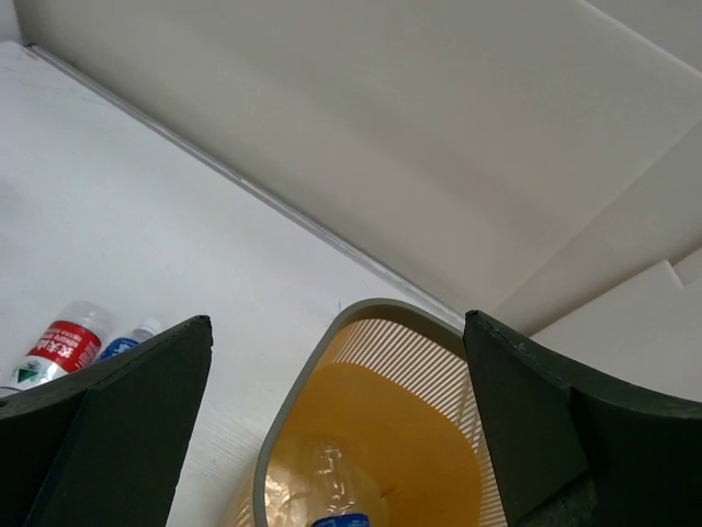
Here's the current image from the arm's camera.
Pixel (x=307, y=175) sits 84.9 centimeters from the camera.
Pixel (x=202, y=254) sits 72.0 centimeters from the camera.
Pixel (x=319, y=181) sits 84.8 centimeters from the camera.
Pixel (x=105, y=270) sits 63.2 centimeters from the camera.
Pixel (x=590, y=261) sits 73.7 centimeters from the camera.
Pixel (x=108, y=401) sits 8.6 centimeters from the camera.
